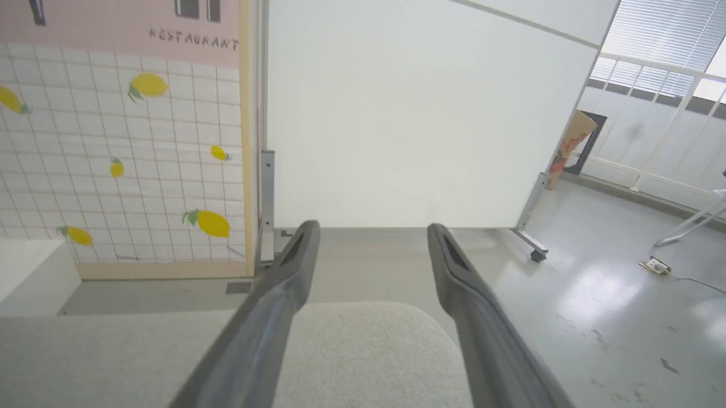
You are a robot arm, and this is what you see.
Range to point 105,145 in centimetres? 61.2 cm.
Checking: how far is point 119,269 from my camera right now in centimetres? 75.9 cm.
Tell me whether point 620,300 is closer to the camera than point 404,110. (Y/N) N.
